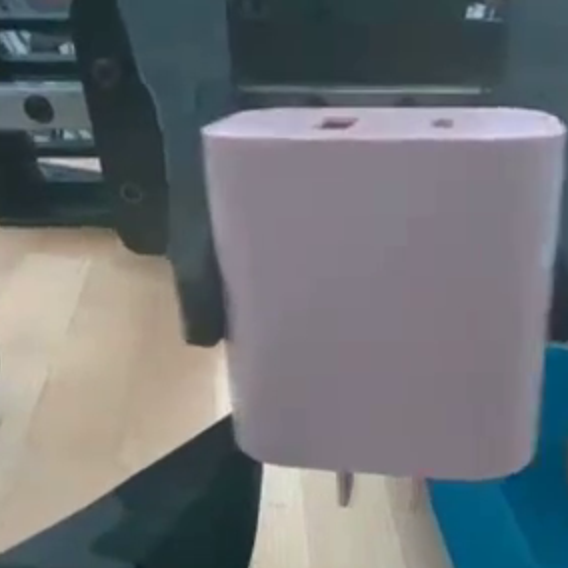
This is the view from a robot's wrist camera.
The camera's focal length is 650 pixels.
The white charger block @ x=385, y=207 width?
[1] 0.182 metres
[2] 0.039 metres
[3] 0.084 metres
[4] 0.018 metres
2
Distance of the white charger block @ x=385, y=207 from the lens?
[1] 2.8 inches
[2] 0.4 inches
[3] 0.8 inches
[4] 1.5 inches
1
